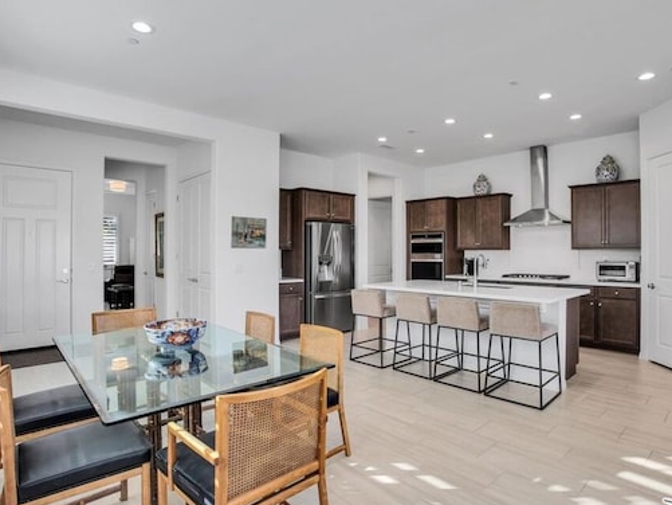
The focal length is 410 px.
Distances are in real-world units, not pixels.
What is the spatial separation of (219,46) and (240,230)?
2361 mm

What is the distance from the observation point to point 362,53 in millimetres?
3225

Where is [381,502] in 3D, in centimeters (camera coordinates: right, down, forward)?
(24, 129, 213)

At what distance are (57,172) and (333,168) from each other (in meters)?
3.91

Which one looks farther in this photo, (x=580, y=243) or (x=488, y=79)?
(x=580, y=243)

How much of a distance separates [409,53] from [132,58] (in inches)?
88.2

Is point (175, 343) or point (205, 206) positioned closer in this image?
point (175, 343)

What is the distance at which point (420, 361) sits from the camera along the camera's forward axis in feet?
15.2

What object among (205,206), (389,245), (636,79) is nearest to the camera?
(636,79)

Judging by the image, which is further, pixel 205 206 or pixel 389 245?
pixel 389 245

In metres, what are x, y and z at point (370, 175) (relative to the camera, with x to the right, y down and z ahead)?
(0.67, -1.46, 7.74)

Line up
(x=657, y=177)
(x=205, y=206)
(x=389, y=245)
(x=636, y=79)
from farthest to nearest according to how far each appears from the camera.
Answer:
(x=389, y=245) > (x=205, y=206) > (x=657, y=177) > (x=636, y=79)

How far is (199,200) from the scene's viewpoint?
18.3 ft

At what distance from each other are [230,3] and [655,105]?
4.38 metres

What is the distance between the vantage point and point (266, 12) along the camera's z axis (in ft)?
8.90

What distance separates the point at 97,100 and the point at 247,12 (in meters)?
2.26

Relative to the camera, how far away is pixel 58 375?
442 cm

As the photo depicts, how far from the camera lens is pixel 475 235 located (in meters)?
6.67

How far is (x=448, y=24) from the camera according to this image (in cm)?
279

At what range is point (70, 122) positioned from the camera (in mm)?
5292

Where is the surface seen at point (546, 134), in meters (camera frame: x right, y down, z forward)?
(2.85, -1.59, 5.41)

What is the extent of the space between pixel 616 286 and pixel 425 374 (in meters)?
2.74

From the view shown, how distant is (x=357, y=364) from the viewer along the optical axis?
4629 mm
